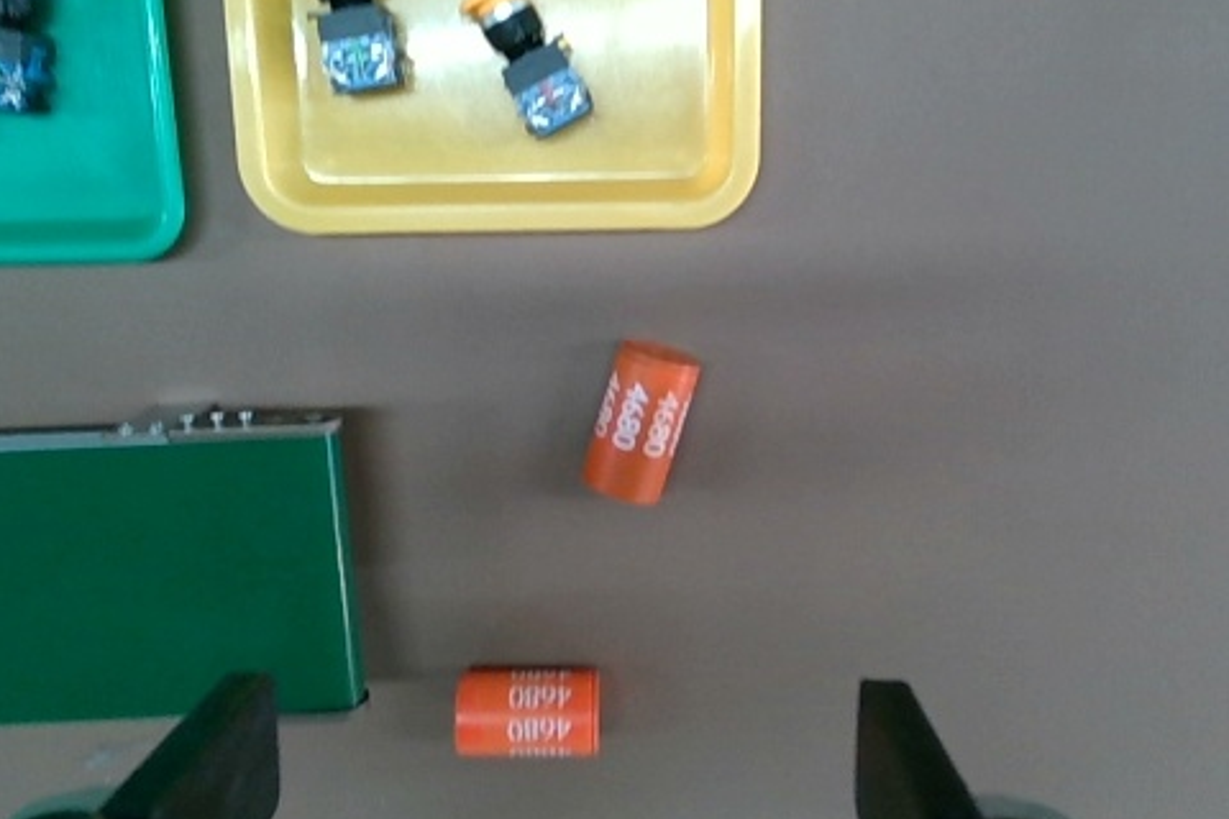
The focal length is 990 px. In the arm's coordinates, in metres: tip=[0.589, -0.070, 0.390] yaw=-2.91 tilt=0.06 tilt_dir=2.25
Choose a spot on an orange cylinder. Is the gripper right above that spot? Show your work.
Orange cylinder: at (643, 405)
Going straight down, the gripper lands at: (597, 336)
Offset right in the image ≈ 0.024 m
Offset up in the image ≈ -0.032 m
Image right, in the arm's axes = (cos(yaw), sin(yaw)) = (cos(-2.91), sin(-2.91)) = (-0.973, -0.230)
Image up, in the arm's axes = (-sin(yaw), cos(yaw)) = (0.230, -0.973)
Move = offset right · image right + offset up · image up = 0.024 · (-0.973, -0.230) + (-0.032) · (0.230, -0.973) = (-0.031, 0.026) m
New position = tip + move = (0.589, -0.070) + (-0.031, 0.026) = (0.558, -0.044) m
Distance to move = √((-0.031)² + 0.026²) = 0.040 m
Lined up (within 0.02 m)? 0.040 ≥ 0.02, so no
